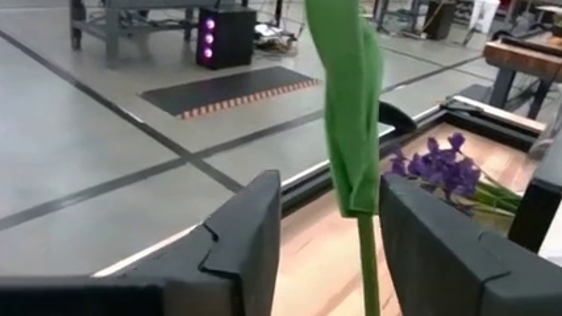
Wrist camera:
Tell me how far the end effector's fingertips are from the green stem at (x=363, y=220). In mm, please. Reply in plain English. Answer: Measured at the fingertips, my distance to the green stem at (x=363, y=220) is 10mm.
